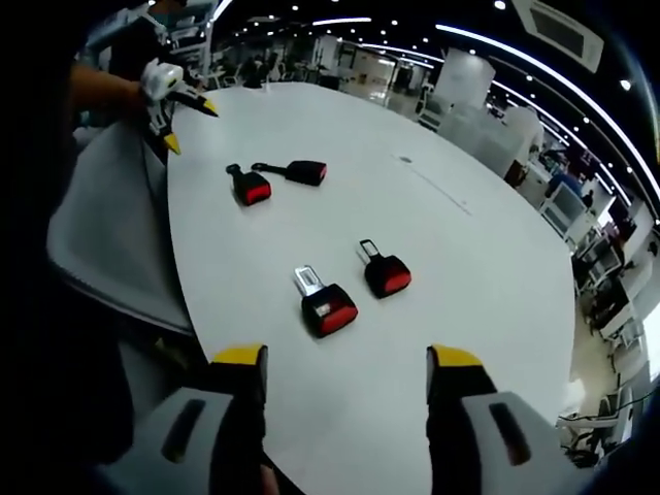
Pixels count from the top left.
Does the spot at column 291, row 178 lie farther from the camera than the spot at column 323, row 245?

Yes

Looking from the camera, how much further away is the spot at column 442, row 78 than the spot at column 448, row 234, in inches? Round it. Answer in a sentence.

It's 123 inches farther away.

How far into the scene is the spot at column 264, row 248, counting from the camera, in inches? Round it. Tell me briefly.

Close to 11 inches.

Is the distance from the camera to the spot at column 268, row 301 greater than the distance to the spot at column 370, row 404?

Yes

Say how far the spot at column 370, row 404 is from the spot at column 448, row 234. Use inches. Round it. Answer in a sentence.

It comes to 13 inches.

